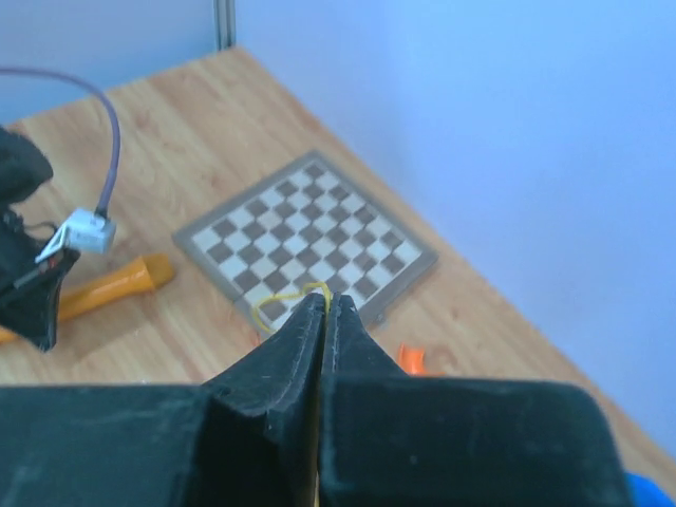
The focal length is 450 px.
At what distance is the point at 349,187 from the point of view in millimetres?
755

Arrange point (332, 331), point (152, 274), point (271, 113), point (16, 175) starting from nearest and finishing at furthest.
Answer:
point (332, 331) → point (16, 175) → point (152, 274) → point (271, 113)

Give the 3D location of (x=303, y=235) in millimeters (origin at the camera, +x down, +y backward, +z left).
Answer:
(-28, -691, 52)

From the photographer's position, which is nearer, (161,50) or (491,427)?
(491,427)

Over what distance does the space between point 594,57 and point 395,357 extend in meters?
0.43

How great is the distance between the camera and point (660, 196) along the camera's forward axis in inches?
18.15

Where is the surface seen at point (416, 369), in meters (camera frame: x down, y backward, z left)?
(0.157, -0.617, -0.107)

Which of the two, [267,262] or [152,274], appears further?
[267,262]

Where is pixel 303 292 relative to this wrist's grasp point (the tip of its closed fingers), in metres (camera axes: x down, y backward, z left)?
(0.037, -0.491, 0.043)

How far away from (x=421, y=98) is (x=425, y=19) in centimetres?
10.6

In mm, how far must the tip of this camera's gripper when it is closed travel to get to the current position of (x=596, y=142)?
461

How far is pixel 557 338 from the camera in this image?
67.3 cm

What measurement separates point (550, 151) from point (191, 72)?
684mm

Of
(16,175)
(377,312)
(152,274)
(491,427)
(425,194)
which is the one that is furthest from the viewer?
(425,194)

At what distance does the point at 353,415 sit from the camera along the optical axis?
0.107ft

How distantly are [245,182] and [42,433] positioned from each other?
29.59 inches

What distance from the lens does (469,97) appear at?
0.58m

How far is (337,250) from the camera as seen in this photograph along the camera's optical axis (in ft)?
2.25

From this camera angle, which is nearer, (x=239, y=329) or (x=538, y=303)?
(x=239, y=329)

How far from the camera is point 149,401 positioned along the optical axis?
3.4 cm

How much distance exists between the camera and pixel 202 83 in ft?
2.85

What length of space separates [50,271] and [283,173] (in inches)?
15.00

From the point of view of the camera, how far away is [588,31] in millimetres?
436

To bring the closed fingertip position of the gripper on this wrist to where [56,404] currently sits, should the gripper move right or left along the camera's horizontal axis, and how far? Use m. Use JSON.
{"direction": "left", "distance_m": 0.016}

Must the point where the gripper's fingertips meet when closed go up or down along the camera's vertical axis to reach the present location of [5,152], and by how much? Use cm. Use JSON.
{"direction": "up", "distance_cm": 11.2}

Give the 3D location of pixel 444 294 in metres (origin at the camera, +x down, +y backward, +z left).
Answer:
(0.063, -0.702, -0.164)

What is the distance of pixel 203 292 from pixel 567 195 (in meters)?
0.49
